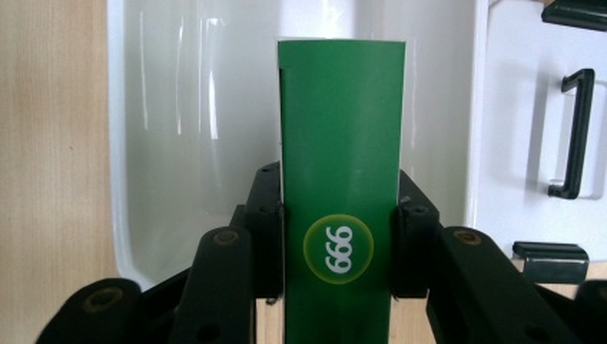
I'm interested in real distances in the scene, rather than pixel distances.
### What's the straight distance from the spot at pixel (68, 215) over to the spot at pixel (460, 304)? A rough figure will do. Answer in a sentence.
The distance is about 30 centimetres.

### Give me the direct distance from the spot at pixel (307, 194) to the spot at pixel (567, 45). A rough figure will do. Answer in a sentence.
That's roughly 33 centimetres.

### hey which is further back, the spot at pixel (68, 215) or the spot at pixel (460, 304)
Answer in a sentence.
The spot at pixel (68, 215) is the more distant one.

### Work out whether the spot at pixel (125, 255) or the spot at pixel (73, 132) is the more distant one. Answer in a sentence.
The spot at pixel (73, 132), it's more distant.

